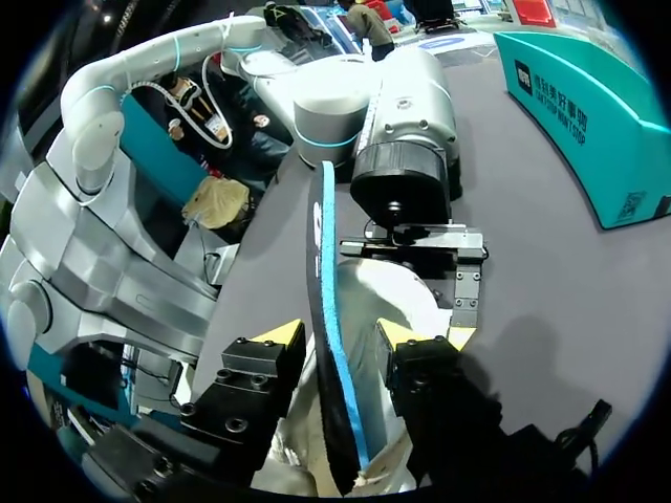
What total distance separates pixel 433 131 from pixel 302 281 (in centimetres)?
24.4

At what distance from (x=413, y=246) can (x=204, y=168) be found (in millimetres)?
2539

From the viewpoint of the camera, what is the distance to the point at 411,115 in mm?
177

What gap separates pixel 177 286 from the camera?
57.9 centimetres

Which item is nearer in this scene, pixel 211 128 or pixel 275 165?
pixel 211 128

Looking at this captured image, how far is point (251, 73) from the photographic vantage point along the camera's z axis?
31.8 cm

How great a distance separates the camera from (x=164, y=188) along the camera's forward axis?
1586mm

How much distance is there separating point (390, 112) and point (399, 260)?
0.145 m

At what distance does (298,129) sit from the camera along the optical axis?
29.0 cm

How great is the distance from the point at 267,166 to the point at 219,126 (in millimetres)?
435

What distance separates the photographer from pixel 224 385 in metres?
0.062

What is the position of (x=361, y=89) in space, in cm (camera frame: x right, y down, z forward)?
(2.5, -18.0, 21.8)

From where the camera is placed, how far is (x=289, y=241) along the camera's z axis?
366mm

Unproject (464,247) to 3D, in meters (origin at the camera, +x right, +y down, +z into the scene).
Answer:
(0.093, 0.005, 0.148)

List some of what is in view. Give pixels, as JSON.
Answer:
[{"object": "insole", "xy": [327, 346]}]

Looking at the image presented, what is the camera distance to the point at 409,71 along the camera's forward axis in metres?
0.196

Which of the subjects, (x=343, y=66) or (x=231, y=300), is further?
(x=231, y=300)

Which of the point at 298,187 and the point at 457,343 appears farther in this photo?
the point at 298,187
